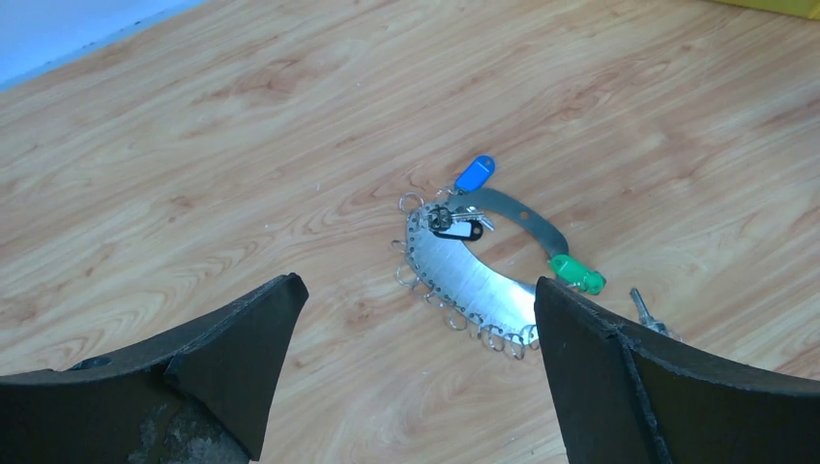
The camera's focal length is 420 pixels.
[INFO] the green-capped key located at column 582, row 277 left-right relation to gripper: right
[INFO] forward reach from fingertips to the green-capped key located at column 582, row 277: 4.8 inches
